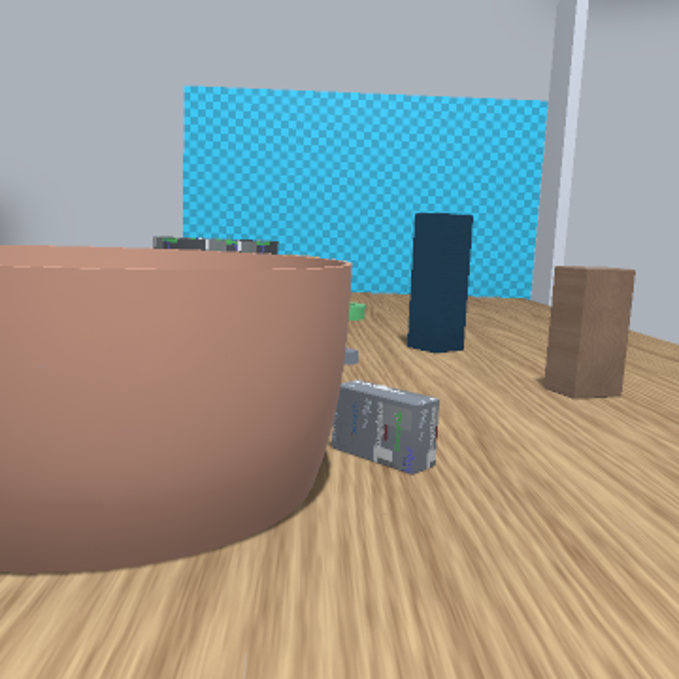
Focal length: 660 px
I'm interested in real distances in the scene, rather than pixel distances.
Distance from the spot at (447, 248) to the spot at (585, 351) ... 0.21 metres
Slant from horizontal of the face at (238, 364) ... 87°
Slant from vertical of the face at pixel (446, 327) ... 0°
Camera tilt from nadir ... 81°
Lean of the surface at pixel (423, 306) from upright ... 0°
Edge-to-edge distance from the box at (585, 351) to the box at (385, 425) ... 0.21 metres
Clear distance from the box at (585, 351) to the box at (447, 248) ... 0.16 metres
